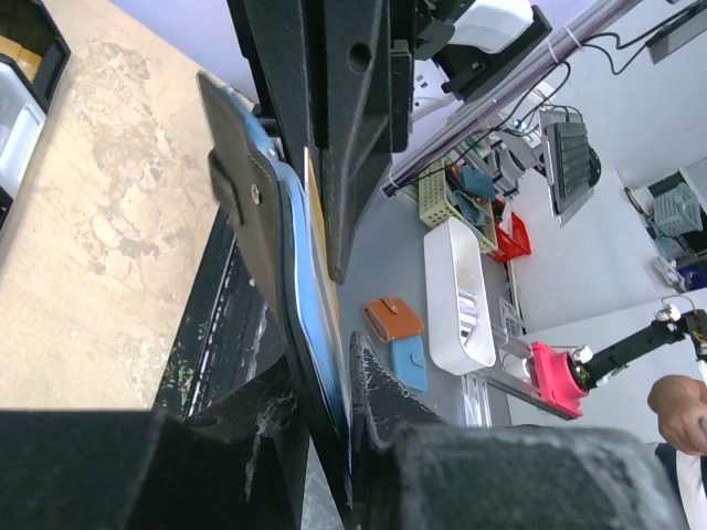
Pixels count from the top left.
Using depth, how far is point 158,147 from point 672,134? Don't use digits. three hundred three centimetres
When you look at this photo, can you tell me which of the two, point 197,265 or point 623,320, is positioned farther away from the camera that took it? point 623,320
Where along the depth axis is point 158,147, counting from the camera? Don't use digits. sixty-one centimetres
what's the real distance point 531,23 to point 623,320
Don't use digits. two hundred forty-three centimetres
